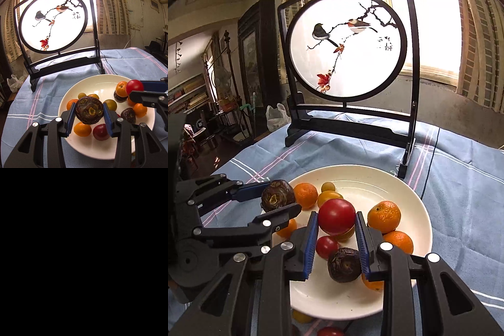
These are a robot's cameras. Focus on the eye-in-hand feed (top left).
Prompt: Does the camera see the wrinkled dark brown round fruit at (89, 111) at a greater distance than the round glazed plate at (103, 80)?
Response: no

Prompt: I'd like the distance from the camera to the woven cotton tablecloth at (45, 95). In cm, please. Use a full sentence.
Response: From the lens, the woven cotton tablecloth at (45, 95) is about 28.5cm away.

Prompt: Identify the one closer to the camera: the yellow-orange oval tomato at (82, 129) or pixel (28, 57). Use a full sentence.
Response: Between the yellow-orange oval tomato at (82, 129) and pixel (28, 57), the one that comes first in depth is the yellow-orange oval tomato at (82, 129).

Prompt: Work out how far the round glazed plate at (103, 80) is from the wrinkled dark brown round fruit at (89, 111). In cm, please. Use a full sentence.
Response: Measured point to point, the round glazed plate at (103, 80) and the wrinkled dark brown round fruit at (89, 111) are 18.7cm apart.

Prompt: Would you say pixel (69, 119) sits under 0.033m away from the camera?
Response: no

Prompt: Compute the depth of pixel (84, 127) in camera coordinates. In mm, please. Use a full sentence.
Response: From the lens, pixel (84, 127) is about 146mm away.

